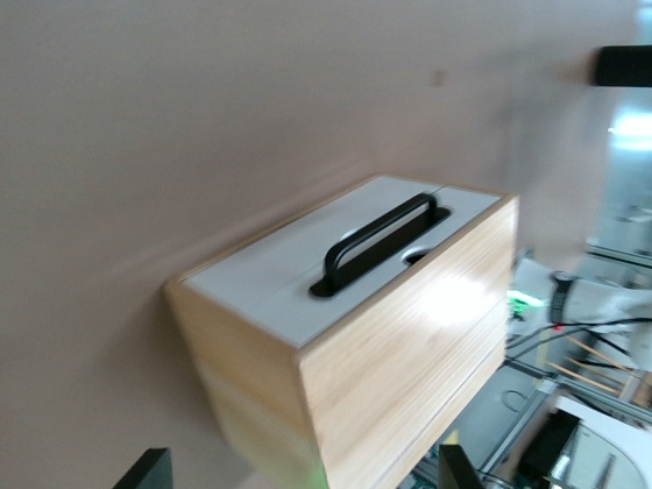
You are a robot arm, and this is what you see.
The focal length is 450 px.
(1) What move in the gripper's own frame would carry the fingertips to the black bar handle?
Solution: Right by 76 millimeters; up by 110 millimeters; forward by 288 millimeters.
